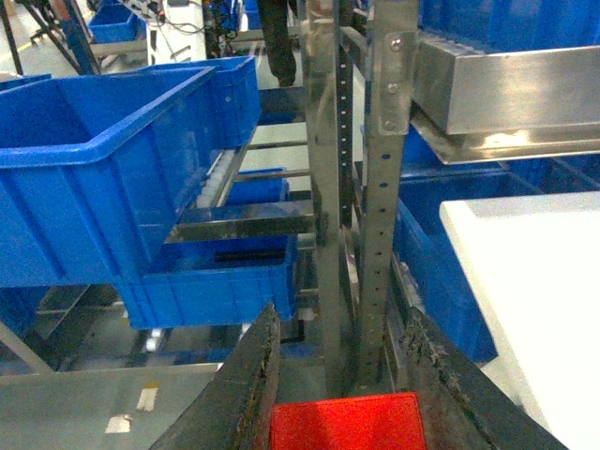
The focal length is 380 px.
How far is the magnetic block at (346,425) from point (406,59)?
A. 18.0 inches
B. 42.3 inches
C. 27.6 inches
A
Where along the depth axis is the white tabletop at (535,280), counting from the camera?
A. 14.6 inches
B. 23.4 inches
A
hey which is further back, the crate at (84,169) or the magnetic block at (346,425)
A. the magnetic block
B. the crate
B
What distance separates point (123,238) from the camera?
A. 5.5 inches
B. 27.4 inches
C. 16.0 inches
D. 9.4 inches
C
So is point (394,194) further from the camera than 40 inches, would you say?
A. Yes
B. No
B
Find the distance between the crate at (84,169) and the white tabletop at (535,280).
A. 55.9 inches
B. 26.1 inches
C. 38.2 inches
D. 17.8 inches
D
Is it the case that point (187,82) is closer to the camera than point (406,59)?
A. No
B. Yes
A
